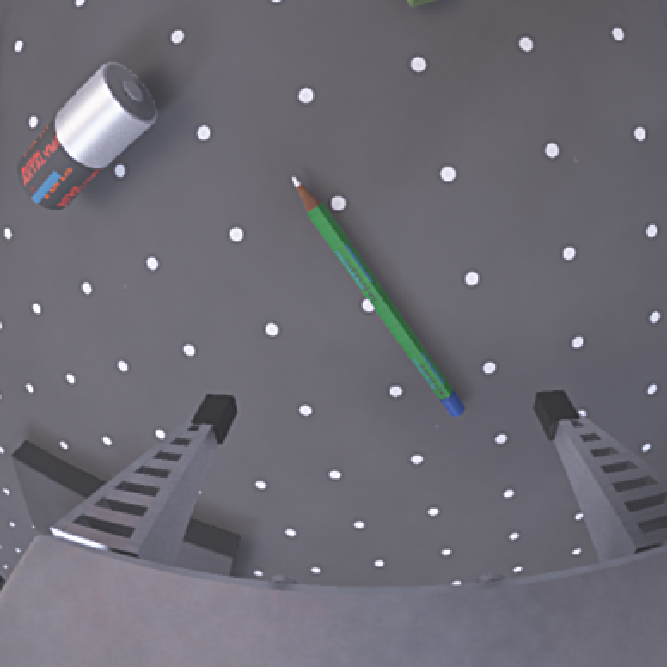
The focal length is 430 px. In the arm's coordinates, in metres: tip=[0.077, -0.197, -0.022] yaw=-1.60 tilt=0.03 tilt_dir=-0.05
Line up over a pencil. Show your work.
Pencil: pixel (379, 299)
Going straight down, the gripper lands at: (384, 326)
Error right in the image: about -0.002 m
Error up in the image: about 0.016 m
Image right, in the arm's axes = (cos(yaw), sin(yaw)) = (cos(-1.60), sin(-1.60)) = (-0.029, -1.000)
Image up, in the arm's axes = (-sin(yaw), cos(yaw)) = (1.000, -0.029)
Move = error right * image right + error up * image up = -0.002 * (-0.029, -1.000) + 0.016 * (1.000, -0.029) = (0.016, 0.002) m
Goal = tip + move = (0.077, -0.197) + (0.016, 0.002) = (0.093, -0.195) m
Length of the move = sqrt(0.016^2 + 0.002^2) = 0.016 m
Lined up to begin with (within 0.02 m)? 0.016 < 0.02, so yes
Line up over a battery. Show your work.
Battery: pixel (86, 136)
Going straight down, the gripper lands at: (384, 326)
Error right in the image: about -0.112 m
Error up in the image: about 0.091 m
Image right, in the arm's axes = (cos(yaw), sin(yaw)) = (cos(-1.60), sin(-1.60)) = (-0.029, -1.000)
Image up, in the arm's axes = (-sin(yaw), cos(yaw)) = (1.000, -0.029)
Move = error right * image right + error up * image up = -0.112 * (-0.029, -1.000) + 0.091 * (1.000, -0.029) = (0.094, 0.109) m
Goal = tip + move = (0.077, -0.197) + (0.094, 0.109) = (0.171, -0.088) m
Length of the move = sqrt(0.094^2 + 0.109^2) = 0.144 m
Lined up to begin with (within 0.02 m)? 0.144 >= 0.02, so no
